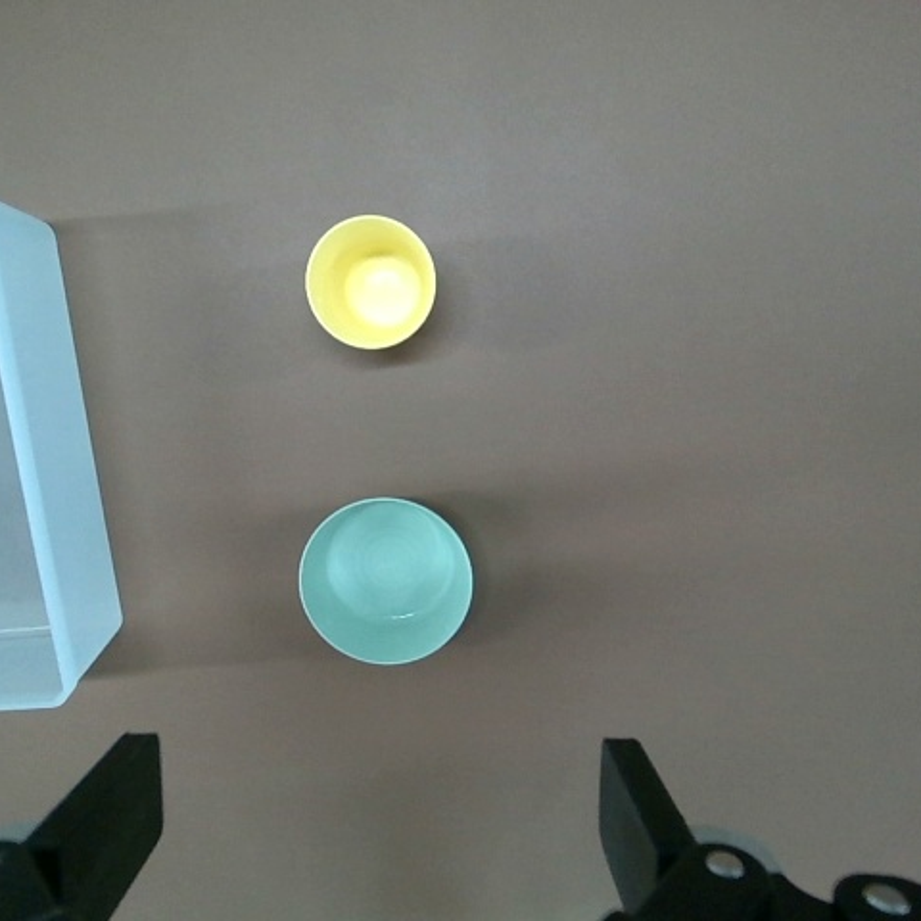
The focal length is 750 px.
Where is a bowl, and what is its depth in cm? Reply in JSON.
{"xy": [386, 582], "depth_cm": 55.6}
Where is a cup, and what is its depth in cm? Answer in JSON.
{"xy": [369, 281], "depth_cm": 51.1}
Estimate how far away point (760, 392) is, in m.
0.524
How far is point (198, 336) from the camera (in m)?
0.525
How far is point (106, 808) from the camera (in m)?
0.124
